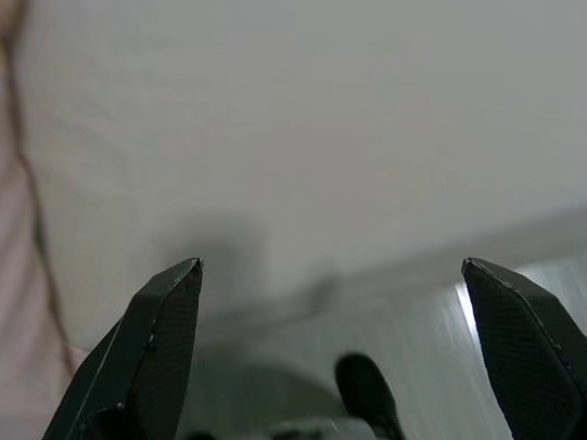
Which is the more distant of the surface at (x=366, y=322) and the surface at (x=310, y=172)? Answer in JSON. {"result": "surface at (x=366, y=322)"}
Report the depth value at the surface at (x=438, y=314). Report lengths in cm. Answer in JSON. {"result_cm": 67.0}
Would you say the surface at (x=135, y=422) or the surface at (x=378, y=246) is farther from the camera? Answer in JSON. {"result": "surface at (x=378, y=246)"}
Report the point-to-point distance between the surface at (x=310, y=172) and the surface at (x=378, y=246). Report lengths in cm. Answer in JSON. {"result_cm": 6.4}
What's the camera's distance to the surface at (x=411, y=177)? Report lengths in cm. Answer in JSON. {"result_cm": 27.3}
